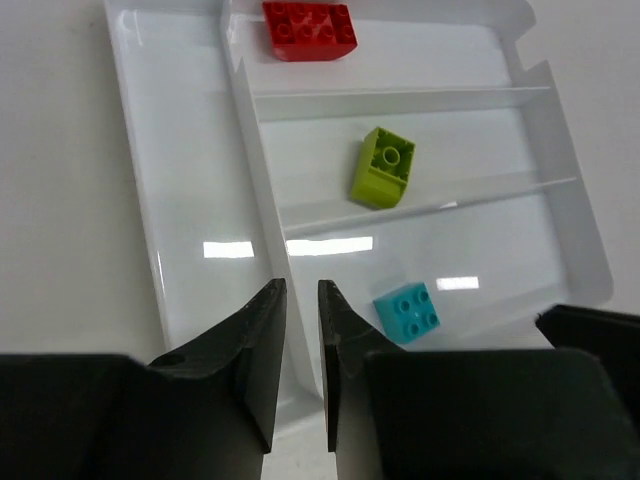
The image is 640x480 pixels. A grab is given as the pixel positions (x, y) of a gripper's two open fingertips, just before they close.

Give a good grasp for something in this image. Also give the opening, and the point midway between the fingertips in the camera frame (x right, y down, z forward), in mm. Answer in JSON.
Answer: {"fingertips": [[367, 343], [435, 294]], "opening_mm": 65, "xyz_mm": [56, 50, 269]}

